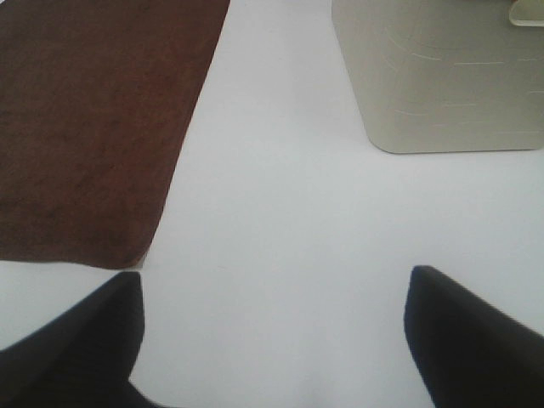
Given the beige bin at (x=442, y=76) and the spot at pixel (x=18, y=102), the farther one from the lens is the spot at pixel (x=18, y=102).
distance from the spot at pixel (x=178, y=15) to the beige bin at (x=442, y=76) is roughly 39.5 cm
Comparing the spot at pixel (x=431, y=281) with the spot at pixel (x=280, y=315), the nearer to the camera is the spot at pixel (x=431, y=281).
